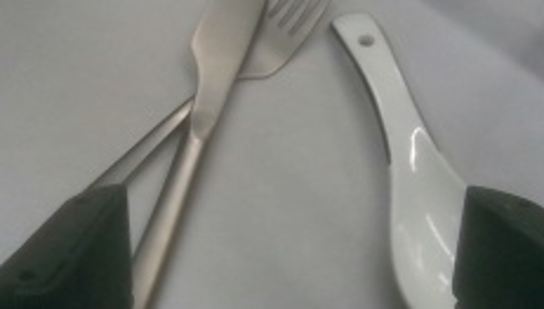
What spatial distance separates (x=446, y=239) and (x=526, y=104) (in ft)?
0.224

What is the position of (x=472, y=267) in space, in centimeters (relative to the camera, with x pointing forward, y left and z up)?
(9.4, -3.6, -2.1)

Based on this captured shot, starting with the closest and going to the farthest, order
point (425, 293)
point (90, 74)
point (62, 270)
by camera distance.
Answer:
point (62, 270) < point (425, 293) < point (90, 74)

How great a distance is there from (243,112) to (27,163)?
84 millimetres

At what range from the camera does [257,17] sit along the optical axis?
0.203 metres

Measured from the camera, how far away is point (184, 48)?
20.7 centimetres

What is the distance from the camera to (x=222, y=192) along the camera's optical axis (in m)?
0.185

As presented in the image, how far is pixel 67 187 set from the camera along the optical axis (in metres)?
0.185

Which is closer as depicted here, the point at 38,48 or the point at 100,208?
the point at 100,208

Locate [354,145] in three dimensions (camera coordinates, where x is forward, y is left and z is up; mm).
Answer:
(192, -30, 3)

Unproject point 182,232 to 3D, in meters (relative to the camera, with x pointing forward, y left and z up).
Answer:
(0.179, 0.032, -0.028)

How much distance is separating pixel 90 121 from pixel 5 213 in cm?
4.6

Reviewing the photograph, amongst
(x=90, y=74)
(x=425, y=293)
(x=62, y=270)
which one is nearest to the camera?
(x=62, y=270)

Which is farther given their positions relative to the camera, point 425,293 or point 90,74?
point 90,74

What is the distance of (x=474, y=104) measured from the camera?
199 mm

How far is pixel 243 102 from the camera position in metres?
0.198

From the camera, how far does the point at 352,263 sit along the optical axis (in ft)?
0.578

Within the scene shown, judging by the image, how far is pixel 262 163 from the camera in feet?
0.621

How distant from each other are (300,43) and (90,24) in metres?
0.087

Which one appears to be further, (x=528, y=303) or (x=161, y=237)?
(x=161, y=237)

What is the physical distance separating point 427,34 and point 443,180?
66mm

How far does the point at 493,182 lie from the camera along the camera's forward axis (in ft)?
0.615
